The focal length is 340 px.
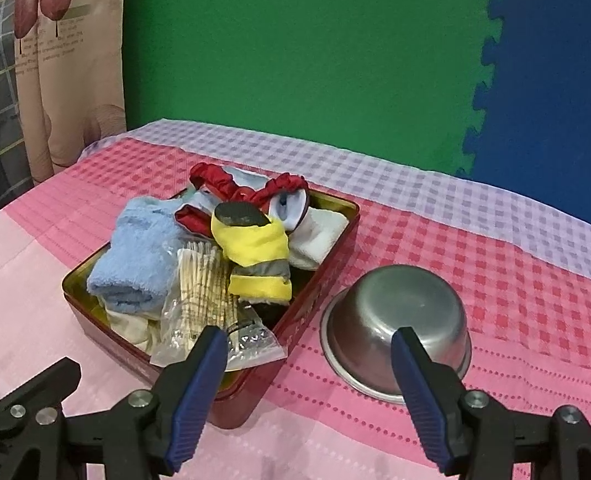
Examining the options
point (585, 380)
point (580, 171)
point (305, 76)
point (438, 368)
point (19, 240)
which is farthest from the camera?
point (305, 76)

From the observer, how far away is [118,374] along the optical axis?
0.22 metres

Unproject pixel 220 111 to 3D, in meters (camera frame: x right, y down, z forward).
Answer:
(-0.153, -0.260, 0.645)

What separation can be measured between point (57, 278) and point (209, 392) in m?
0.30

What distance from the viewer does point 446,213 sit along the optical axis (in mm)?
415

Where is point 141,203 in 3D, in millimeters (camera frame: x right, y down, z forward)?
(-132, -31, 271)

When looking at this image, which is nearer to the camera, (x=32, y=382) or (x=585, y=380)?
(x=32, y=382)

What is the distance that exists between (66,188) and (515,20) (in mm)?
713

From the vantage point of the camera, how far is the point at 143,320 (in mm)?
227

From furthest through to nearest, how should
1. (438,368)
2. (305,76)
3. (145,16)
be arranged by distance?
(145,16) > (305,76) > (438,368)

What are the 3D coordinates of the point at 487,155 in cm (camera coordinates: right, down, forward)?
(29.8, -13.2, 46.1)

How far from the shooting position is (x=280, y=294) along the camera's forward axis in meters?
0.22

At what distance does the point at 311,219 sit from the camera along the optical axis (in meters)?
0.30

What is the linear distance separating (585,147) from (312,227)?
44.3cm

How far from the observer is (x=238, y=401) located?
183mm

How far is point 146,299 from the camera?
0.725ft

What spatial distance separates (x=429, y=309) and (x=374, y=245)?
0.440 ft

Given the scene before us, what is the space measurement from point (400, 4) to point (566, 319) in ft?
1.54

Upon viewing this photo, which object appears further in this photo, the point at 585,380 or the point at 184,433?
the point at 585,380

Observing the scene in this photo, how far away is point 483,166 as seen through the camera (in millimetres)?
473

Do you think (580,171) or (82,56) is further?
(82,56)

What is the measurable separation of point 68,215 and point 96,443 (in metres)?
0.43

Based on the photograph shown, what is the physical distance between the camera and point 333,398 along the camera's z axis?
0.22m
